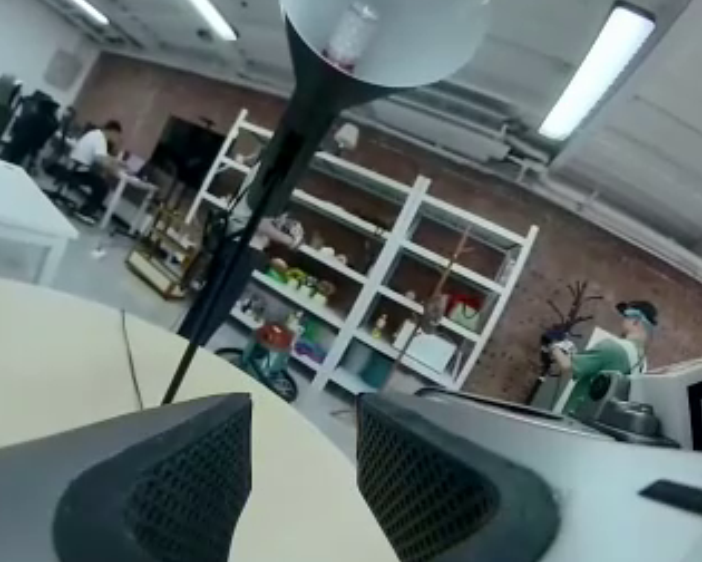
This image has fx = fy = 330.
- Could you estimate how far the point at [605, 157] is from the camera?
- Approx. 2.50 m
- Which one is less deep in the scene, the point at [408, 277] or the point at [569, 112]?
- The point at [569, 112]
- In terms of distance to the camera, which is greater: the point at [206, 154] or the point at [442, 337]?
- The point at [206, 154]
- Measure the straight-line distance from the point at [442, 101] to the point at [442, 337].
- Approx. 2.04 m
